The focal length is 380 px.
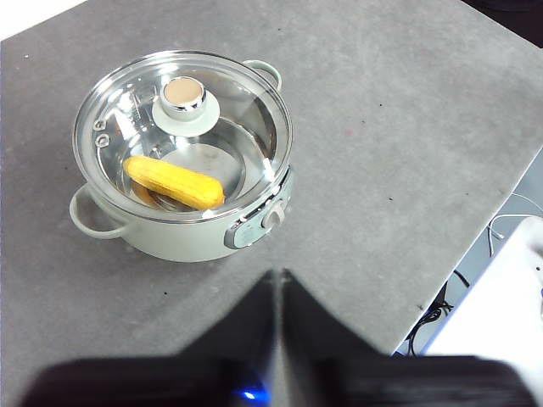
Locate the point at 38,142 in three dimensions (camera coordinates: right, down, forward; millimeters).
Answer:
(-354, -92, 574)

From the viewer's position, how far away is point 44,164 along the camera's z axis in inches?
21.94

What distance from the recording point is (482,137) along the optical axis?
2.122 feet

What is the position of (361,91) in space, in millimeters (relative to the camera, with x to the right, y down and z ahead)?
(145, -195, 671)

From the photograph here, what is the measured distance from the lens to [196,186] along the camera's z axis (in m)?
0.43

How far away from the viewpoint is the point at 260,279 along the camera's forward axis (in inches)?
19.99

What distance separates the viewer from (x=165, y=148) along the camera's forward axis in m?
0.55

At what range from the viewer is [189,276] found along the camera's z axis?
0.50m

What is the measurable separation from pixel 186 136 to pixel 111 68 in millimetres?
341

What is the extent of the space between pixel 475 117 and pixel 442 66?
0.12 metres

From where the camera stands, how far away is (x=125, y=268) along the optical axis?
49.9 centimetres

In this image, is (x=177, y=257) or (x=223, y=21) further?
(x=223, y=21)

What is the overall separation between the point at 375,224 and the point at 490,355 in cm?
21.7

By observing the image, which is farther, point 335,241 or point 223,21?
point 223,21

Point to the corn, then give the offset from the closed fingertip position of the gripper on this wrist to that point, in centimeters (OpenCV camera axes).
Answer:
(174, 182), offset (-11.7, -5.1, 30.4)

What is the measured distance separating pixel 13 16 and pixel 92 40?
0.424 feet

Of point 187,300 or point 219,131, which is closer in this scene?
point 187,300

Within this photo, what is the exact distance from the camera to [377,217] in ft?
1.84
